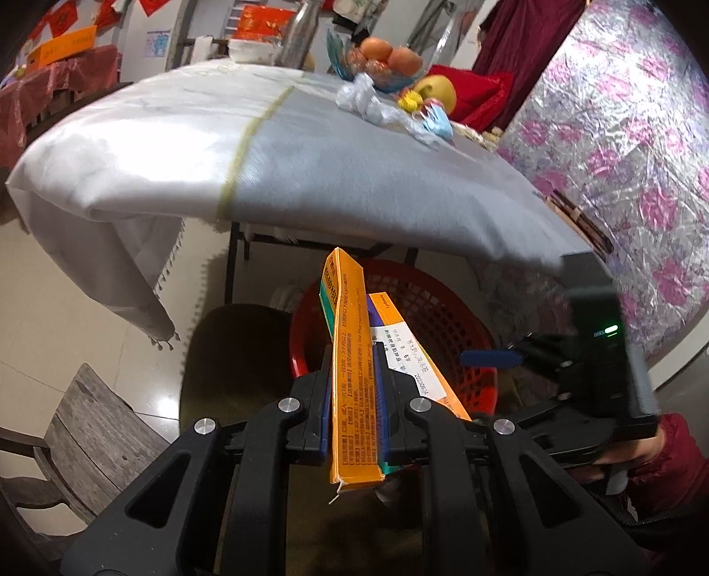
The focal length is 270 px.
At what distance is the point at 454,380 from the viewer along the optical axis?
0.28 meters

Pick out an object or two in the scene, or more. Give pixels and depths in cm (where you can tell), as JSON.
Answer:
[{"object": "fruit bowl", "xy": [386, 58], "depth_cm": 49.7}, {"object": "grey cloth", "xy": [310, 155], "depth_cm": 14.3}, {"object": "red mesh basket", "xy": [443, 310]}, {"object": "flattened orange box", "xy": [350, 355], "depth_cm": 10.1}, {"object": "wooden chair", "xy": [89, 426]}, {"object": "blue mask", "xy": [437, 124], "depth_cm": 36.6}]

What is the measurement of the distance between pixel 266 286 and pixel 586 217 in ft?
3.02

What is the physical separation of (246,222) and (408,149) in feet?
0.55

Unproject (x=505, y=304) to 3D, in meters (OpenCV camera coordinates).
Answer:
(0.462, 0.063, 0.752)

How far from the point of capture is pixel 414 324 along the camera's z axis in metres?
0.33

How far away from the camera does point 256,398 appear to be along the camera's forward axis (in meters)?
0.20

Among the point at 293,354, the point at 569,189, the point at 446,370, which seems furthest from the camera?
the point at 569,189

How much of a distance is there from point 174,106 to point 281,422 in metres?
0.23

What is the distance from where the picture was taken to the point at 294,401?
0.08 m

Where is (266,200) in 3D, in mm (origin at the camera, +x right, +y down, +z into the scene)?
(-45, -42, 128)

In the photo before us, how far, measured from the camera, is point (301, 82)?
1.158ft

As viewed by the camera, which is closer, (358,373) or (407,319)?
(358,373)

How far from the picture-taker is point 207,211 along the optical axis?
0.12 m

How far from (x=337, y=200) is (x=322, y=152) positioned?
0.114 feet

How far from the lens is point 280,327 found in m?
0.26

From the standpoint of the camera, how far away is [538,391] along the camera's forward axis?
0.56 meters

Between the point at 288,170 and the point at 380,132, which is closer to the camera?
the point at 288,170
